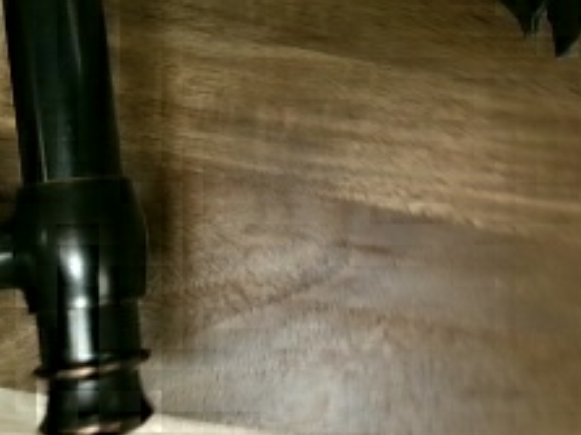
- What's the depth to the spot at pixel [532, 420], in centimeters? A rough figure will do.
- 25 centimeters
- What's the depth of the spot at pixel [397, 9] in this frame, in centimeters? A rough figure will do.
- 25 centimeters
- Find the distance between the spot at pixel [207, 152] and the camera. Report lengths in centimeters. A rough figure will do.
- 26 centimeters
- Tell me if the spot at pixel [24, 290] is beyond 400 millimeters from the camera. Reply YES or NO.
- NO
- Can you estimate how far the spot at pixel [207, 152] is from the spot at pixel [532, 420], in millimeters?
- 132 millimeters
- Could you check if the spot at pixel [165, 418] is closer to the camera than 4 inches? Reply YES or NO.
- NO
